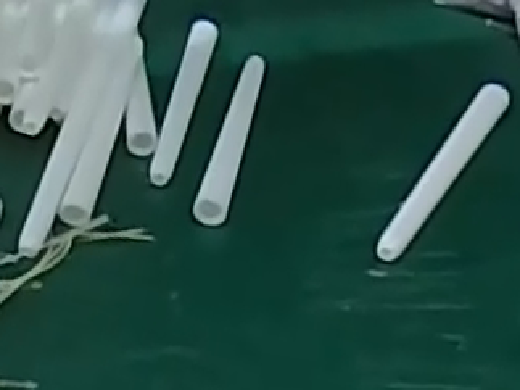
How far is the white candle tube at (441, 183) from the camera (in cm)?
59.2
